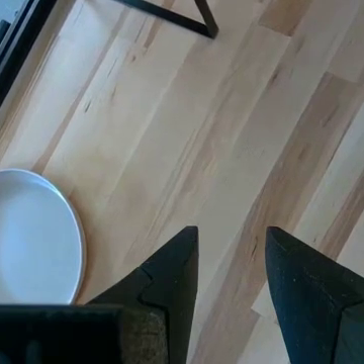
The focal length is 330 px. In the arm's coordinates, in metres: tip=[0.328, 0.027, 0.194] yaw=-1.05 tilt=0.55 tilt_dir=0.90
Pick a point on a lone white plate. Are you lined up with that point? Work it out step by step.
Lone white plate: pixel (7, 238)
Going straight down, the gripper lands at: (267, 239)
Error right in the picture ≈ -0.287 m
Error up in the picture ≈ 0.002 m
Picture right, in the arm's axes = (cos(yaw), sin(yaw)) = (cos(-1.05), sin(-1.05)) = (0.498, -0.867)
Picture up, in the arm's axes = (-sin(yaw), cos(yaw)) = (0.867, 0.498)
Move = error right × picture right + error up × picture up = -0.287 × (0.498, -0.867) + 0.002 × (0.867, 0.498) = (-0.141, 0.250) m
Target = tip + move = (0.328, 0.027) + (-0.141, 0.250) = (0.187, 0.277) m
Distance to move = √((-0.141)² + 0.250²) = 0.287 m
Lined up (within 0.02 m)? 0.287 ≥ 0.02, so no
